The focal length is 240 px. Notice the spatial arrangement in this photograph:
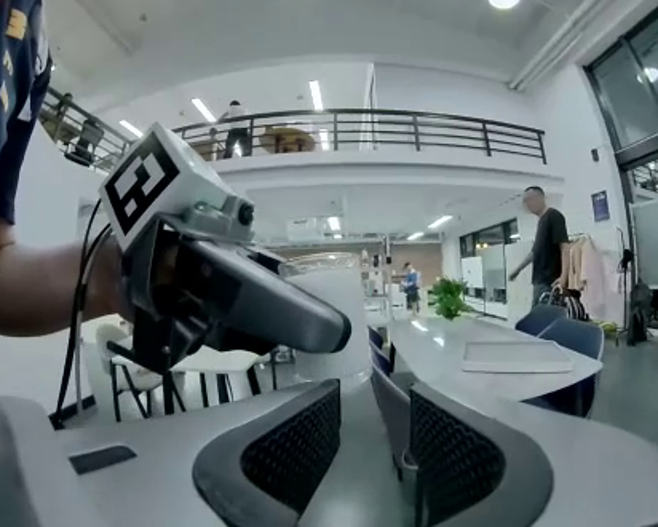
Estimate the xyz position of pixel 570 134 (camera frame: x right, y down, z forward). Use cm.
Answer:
(398.7, -224.4, 251.1)

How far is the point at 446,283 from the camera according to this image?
3.663 feet

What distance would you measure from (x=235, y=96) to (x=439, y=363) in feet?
22.312

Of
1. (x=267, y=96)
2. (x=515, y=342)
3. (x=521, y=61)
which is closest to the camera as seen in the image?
(x=515, y=342)

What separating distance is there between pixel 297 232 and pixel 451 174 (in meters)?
2.384

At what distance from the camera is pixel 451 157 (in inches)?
119.73

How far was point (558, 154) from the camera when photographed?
9.448ft

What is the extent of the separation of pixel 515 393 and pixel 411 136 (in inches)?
152.40

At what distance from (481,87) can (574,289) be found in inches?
161.50

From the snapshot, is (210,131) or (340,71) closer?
(210,131)

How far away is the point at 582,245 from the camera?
89.96 inches

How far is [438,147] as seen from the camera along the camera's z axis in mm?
3352

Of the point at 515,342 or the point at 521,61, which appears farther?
the point at 521,61

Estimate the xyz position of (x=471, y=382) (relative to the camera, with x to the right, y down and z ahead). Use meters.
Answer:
(0.420, 0.366, 0.599)

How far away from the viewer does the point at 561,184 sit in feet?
9.640

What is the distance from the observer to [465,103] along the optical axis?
135.82 inches

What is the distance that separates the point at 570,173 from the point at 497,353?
4349mm

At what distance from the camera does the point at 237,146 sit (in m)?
3.602

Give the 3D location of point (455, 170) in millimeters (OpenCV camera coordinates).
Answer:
(1859, -1419, 3119)

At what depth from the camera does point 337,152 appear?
3.135m

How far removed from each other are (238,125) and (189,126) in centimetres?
87.0

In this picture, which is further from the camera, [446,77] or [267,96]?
[267,96]

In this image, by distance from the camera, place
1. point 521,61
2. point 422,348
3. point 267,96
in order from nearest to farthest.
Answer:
point 422,348
point 521,61
point 267,96
